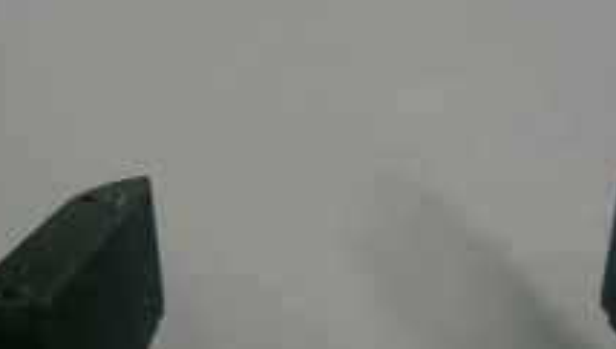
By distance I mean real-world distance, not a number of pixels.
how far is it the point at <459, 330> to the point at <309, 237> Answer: 47 millimetres
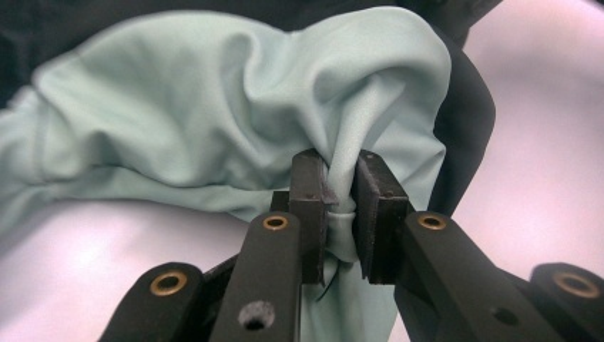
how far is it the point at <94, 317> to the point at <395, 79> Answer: 139 millimetres
